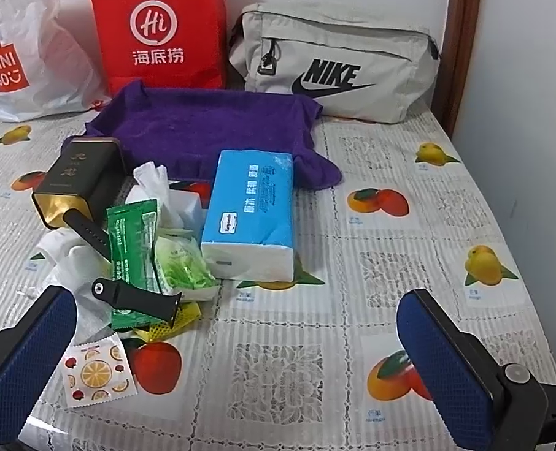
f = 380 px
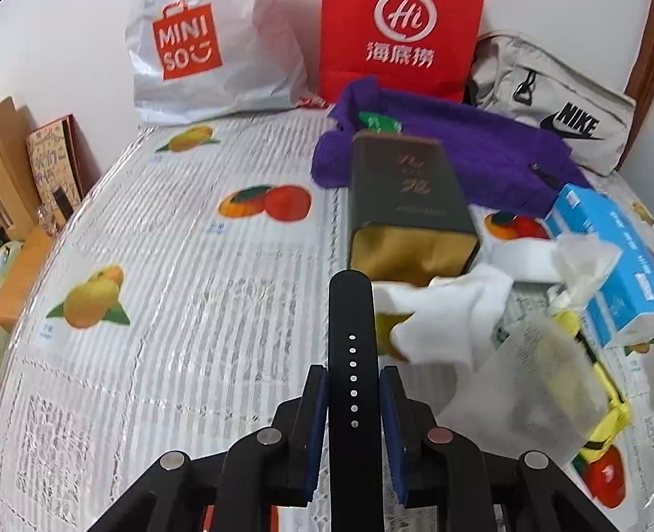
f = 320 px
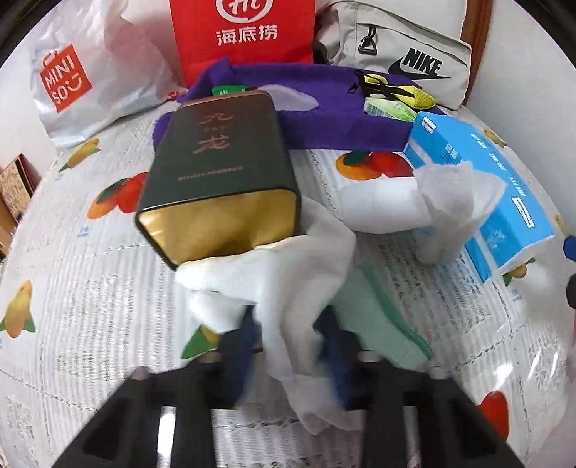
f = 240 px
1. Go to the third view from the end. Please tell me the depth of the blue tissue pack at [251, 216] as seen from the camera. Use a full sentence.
The blue tissue pack at [251, 216] sits 37.0 cm from the camera.
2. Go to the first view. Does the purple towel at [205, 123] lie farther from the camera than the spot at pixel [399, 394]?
yes
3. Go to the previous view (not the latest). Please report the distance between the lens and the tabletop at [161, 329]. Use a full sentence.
The estimated depth of the tabletop at [161, 329] from the camera is 19.3 cm.
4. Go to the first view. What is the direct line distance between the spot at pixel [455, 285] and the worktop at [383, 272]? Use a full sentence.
The real-world distance between the spot at pixel [455, 285] and the worktop at [383, 272] is approximately 8.6 cm.
